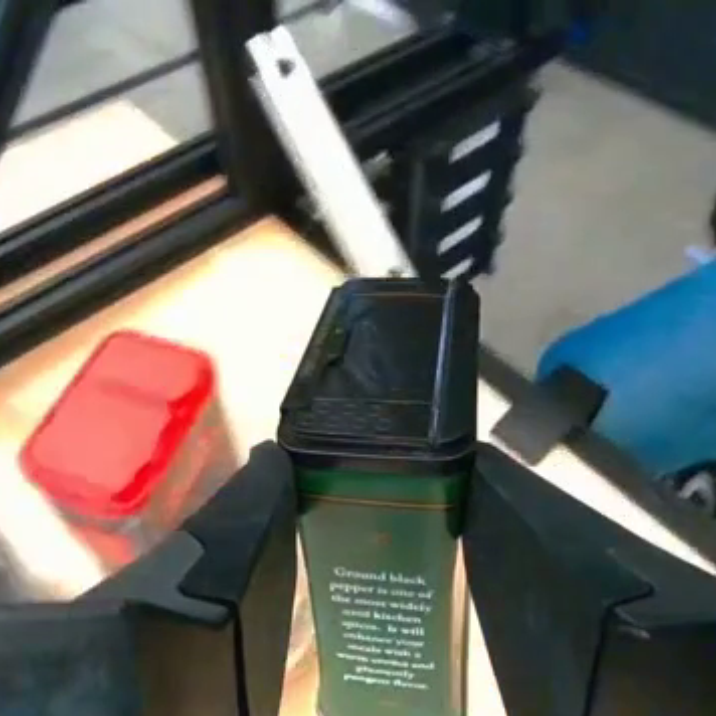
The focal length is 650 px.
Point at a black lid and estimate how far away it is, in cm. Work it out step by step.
Position in the image: (381, 399)
Endpoints: (295, 374), (474, 378)
Span in pixels = √((474 - 295)² + (378 - 374)²) = 179 px
Physical span ≈ 3.0 cm
Distance from the camera = focal length · physical span / span in pixels = 650 · 3.0 / 179 = 10.9 cm
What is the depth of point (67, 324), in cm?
34.8
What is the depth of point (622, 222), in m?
1.65
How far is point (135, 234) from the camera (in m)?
0.37
